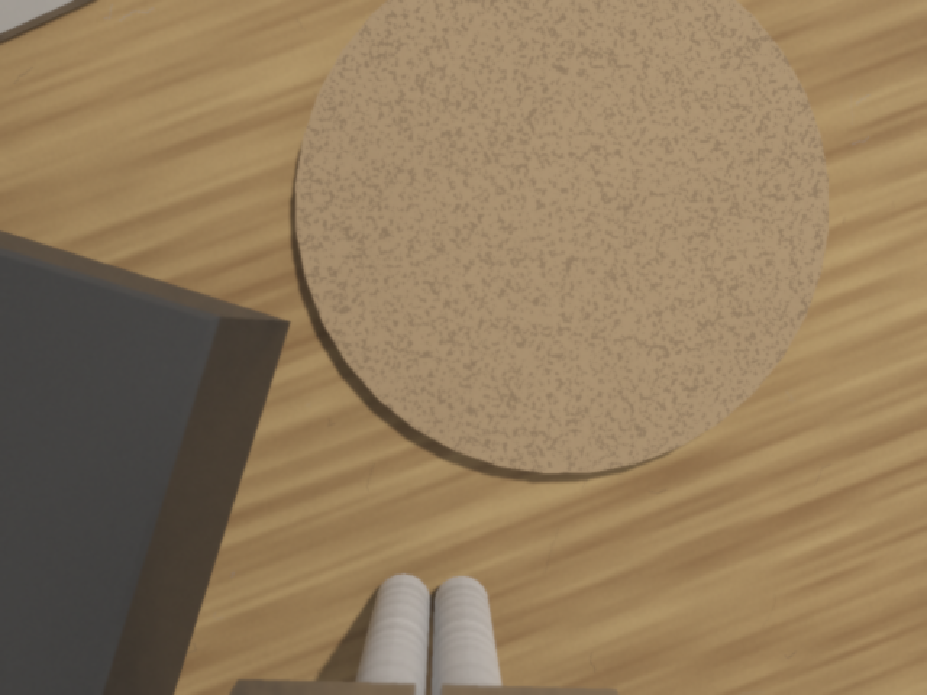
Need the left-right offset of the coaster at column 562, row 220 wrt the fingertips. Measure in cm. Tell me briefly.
Just about 2.4 cm right.
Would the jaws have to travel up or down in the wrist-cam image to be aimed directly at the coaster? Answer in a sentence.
Nudge it up.
